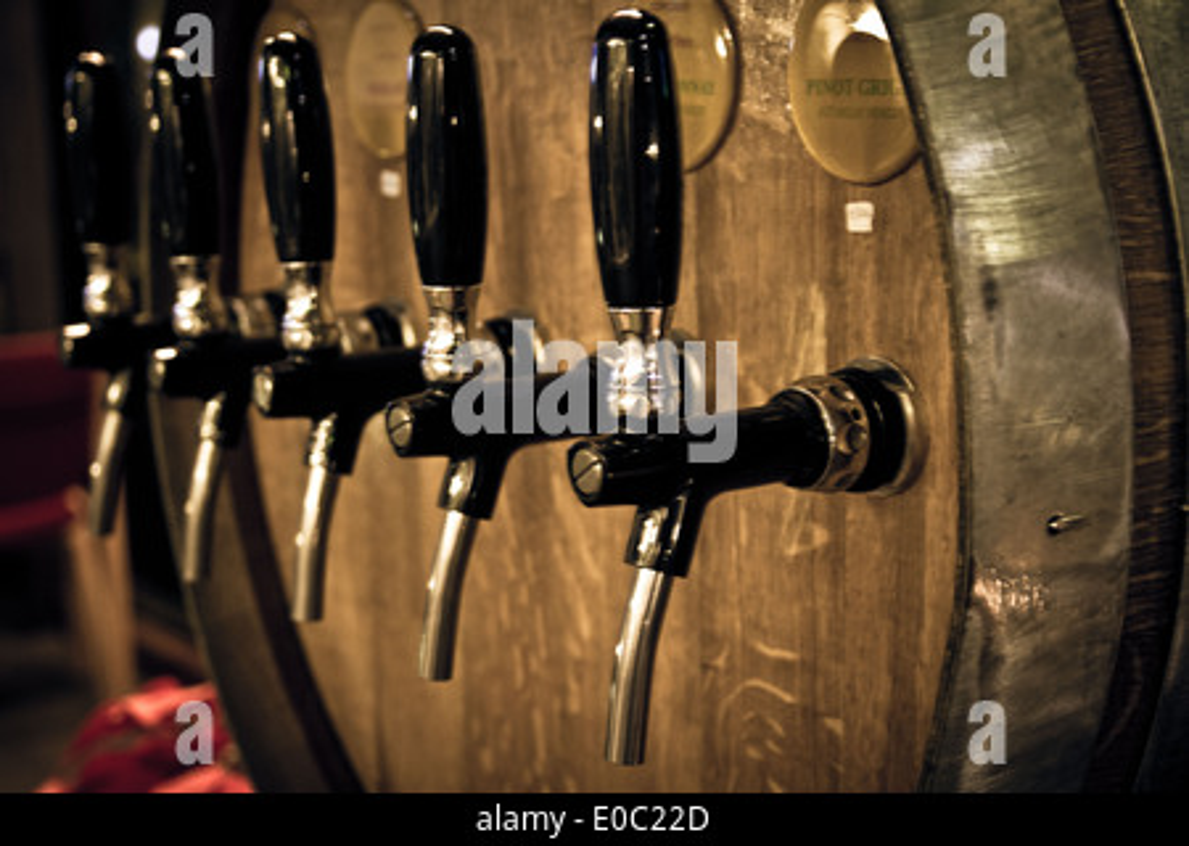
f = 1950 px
Query: please estimate depth for the spot at pixel column 873, row 170
Result: Roughly 705 mm from the viewpoint.
Query: please estimate depth for the beer tap at pixel column 664, row 461
Result: Roughly 672 mm from the viewpoint.
Query: please estimate depth for the spot at pixel column 989, row 495
Result: Roughly 637 mm from the viewpoint.
Query: please estimate depth for the tap lever at pixel column 638, row 202
Result: Roughly 659 mm from the viewpoint.
Query: please estimate depth for the spot at pixel column 788, row 244
Result: Roughly 761 mm from the viewpoint.
Query: please estimate depth for the spot at pixel column 1002, row 596
Result: Roughly 651 mm from the viewpoint.
Query: Distance of the tap lever at pixel column 638, row 202 relative to the spot at pixel column 1002, row 596?
Result: Just about 180 mm.
